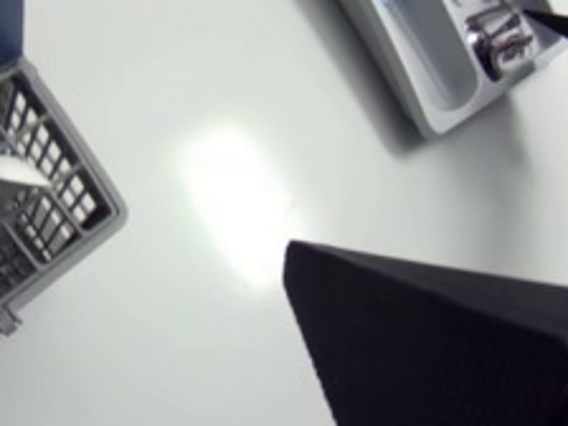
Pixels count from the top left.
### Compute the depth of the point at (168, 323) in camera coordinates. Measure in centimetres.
Somewhere near 29.7cm.

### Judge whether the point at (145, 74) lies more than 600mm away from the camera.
No

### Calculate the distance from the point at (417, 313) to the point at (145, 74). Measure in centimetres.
Roughly 28.5cm in a straight line.

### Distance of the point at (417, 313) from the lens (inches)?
About 3.0in.

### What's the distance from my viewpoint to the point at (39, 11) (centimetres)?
Somewhere near 30.1cm.

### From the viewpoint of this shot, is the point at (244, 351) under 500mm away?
Yes

